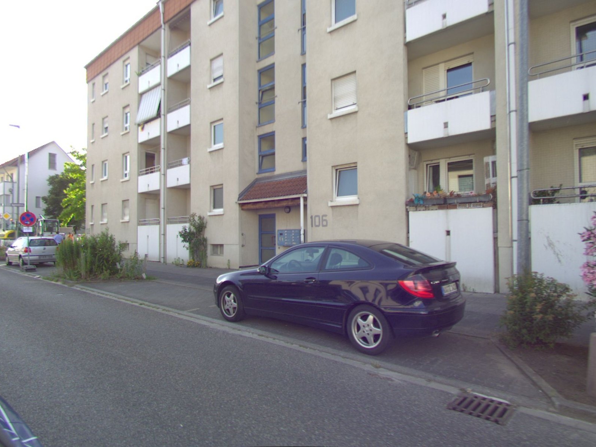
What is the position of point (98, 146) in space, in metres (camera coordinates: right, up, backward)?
(-13.44, 5.01, -24.84)

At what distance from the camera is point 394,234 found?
10405 millimetres

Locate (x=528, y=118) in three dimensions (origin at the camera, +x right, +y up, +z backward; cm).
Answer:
(323, 143, -525)

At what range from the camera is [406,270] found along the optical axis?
4491mm

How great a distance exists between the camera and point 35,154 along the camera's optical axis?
169 feet

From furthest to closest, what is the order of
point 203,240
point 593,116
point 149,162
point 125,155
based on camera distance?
1. point 149,162
2. point 125,155
3. point 203,240
4. point 593,116

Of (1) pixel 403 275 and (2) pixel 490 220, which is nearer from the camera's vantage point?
(1) pixel 403 275

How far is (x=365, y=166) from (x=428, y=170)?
6.48 ft

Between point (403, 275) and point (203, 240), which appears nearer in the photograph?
point (403, 275)

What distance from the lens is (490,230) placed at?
8.78 m

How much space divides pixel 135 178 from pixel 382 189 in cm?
1564

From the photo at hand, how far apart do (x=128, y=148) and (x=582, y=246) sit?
21.6m

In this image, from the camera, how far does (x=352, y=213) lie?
11.3m

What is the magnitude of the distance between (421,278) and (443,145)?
7.08m

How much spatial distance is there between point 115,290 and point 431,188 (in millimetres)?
9883

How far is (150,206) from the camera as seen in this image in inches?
851

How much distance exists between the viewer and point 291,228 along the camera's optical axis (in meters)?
14.3

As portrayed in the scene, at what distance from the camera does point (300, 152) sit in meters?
14.1

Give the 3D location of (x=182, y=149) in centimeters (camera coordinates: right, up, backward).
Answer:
(-614, 380, -1963)

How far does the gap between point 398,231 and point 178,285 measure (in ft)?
22.5

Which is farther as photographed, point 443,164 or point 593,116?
point 443,164

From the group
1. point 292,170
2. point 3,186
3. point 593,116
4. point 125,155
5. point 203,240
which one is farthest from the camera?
point 3,186

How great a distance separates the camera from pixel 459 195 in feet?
30.2
